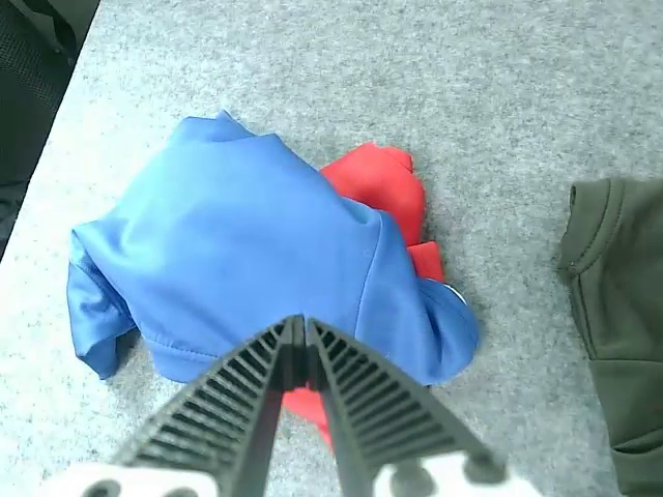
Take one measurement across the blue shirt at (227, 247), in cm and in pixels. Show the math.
Real span ≈ 25.8 cm
Edges: (70, 246), (437, 249)
Span in pixels = √((437 - 70)² + (249 - 246)²) = 367 px
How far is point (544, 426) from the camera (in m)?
0.277
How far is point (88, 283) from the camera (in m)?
0.333
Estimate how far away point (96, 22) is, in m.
0.481
